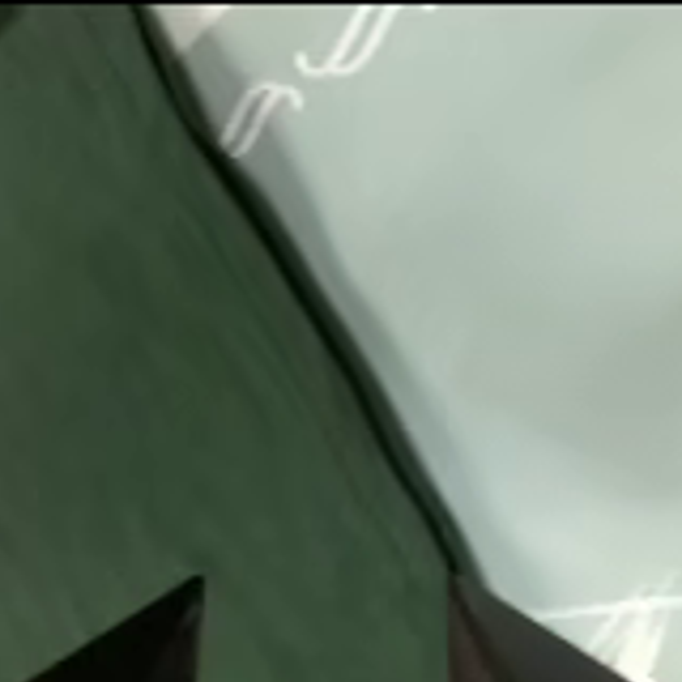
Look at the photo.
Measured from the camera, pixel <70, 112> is 237 mm away.
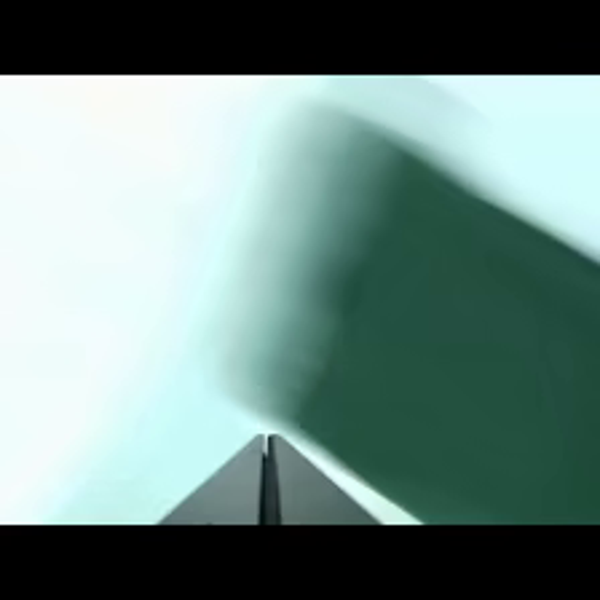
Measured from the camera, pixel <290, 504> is 145 mm away.
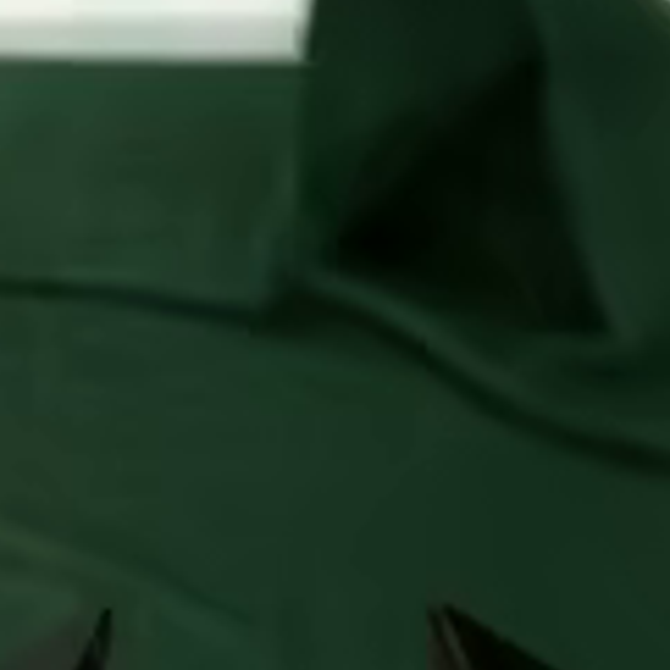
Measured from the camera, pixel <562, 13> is 272 mm away.
